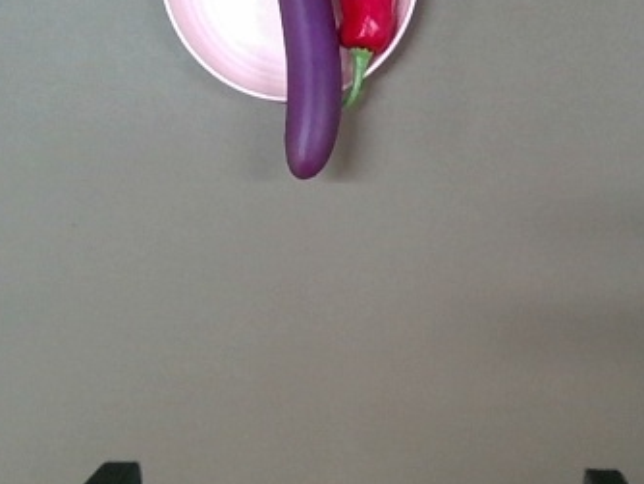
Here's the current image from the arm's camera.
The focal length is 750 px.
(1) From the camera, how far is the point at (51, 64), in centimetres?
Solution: 63.3
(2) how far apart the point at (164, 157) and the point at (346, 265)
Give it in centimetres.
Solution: 17.3
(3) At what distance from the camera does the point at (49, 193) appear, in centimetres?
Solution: 65.3
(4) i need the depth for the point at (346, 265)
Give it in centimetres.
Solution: 62.6
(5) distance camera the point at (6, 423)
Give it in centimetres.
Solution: 69.7
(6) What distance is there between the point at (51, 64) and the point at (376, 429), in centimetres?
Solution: 40.6
